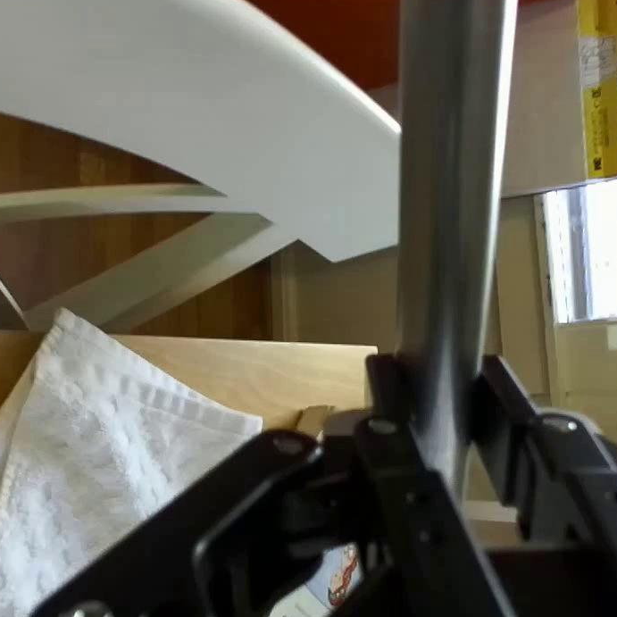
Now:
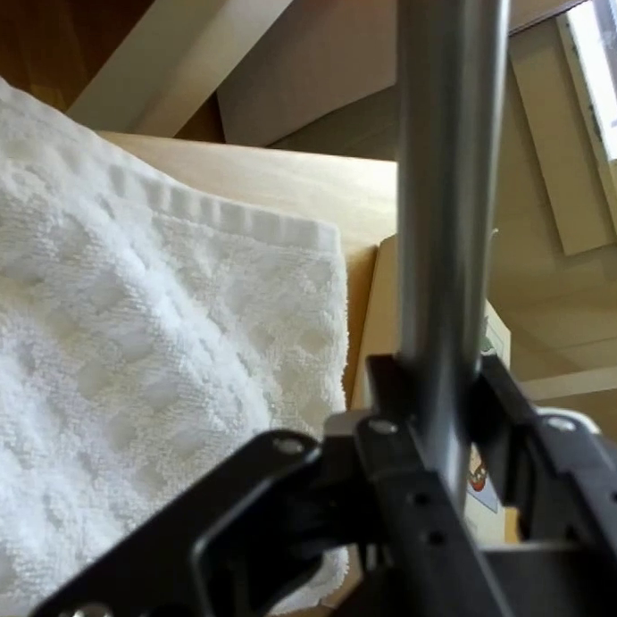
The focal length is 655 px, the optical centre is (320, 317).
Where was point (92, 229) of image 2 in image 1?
[102, 421]
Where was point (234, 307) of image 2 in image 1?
[179, 465]
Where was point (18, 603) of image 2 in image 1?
out of view
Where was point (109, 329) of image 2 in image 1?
[98, 477]
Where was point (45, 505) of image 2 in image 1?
[38, 581]
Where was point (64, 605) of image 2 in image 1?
on the gripper
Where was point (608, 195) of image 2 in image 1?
[549, 353]
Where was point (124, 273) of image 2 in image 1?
[115, 448]
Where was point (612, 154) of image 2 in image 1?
[559, 319]
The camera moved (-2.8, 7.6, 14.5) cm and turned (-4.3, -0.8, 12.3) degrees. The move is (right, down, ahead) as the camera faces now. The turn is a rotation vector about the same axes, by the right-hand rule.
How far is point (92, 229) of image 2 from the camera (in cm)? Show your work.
Match in image 1: (102, 421)
Lens distortion: small
Corrected for the turn = (102, 421) rotated by (4.3, 0.8, -12.3) degrees = (136, 413)
Shift in y = 413 - 229 = 184 px
Pixels from centre = 413 - 317 = 96 px
Depth = (focal length * move down - pixels from centre * move ahead) / shift = (655 * 7.6 - 96 * 14.5) / 184 = (4978 - 1392) / 184 = 3586 / 184 = 19.5 cm
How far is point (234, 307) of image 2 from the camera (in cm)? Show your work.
Match in image 1: (179, 465)
Lens distortion: small
Corrected for the turn = (179, 465) rotated by (4.3, 0.8, -12.3) degrees = (219, 439)
Shift in y = 439 - 307 = 132 px
Pixels from centre = 439 - 317 = 122 px
Depth = (focal length * move down - pixels from centre * move ahead) / shift = (655 * 7.6 - 122 * 14.5) / 132 = (4978 - 1769) / 132 = 3209 / 132 = 24.3 cm
